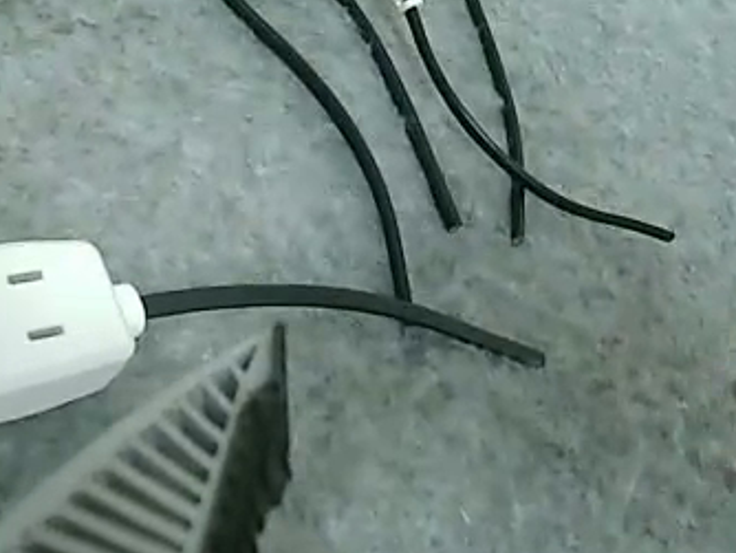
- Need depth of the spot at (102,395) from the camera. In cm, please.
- 21.5 cm
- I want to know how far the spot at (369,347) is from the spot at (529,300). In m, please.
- 0.068 m
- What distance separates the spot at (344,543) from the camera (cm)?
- 23.1 cm
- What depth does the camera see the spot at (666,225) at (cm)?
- 37.3 cm
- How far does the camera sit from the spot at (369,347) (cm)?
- 26.2 cm
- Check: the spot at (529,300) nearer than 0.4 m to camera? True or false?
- true
